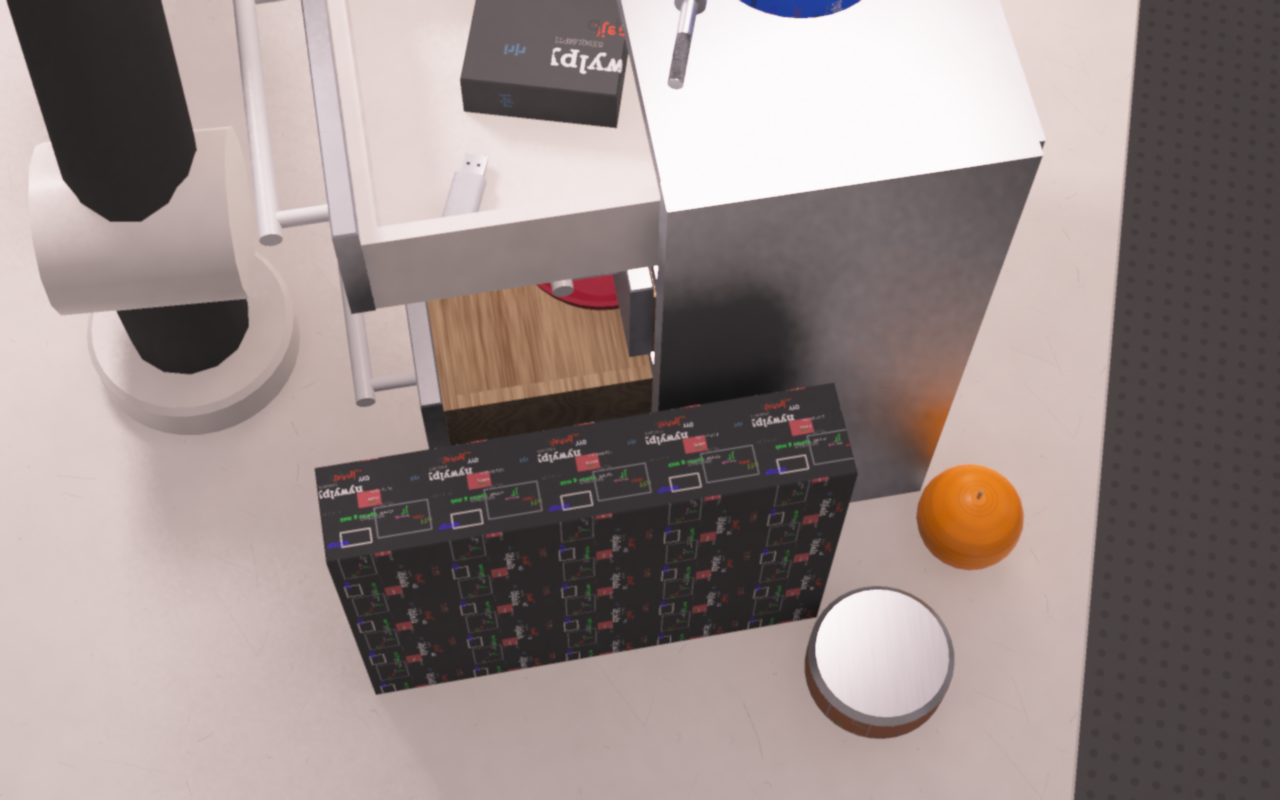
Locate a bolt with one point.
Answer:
(683,40)

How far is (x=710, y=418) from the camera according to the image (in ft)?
3.147

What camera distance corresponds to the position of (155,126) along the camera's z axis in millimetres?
997

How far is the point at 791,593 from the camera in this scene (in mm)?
1091

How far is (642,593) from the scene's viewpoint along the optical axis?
3.427 ft

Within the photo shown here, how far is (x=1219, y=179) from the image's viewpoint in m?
2.241

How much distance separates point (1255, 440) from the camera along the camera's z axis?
209.1cm

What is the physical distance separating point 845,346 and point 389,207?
0.799 ft

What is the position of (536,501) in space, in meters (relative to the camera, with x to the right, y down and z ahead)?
(-0.051, 0.050, 0.938)

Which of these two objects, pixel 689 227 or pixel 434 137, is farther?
pixel 434 137

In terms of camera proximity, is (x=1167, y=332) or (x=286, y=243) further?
(x=1167, y=332)

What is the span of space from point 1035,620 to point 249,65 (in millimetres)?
567

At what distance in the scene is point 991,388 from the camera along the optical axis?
1.210 metres

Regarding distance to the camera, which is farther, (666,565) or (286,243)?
(286,243)

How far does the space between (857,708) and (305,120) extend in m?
0.553

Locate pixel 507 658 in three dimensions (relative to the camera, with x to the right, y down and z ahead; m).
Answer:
(-0.077, 0.150, 1.100)

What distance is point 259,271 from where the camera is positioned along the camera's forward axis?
3.940 ft

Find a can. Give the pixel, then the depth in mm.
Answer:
[879, 662], 1092 mm

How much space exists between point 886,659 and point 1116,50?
49.9 cm
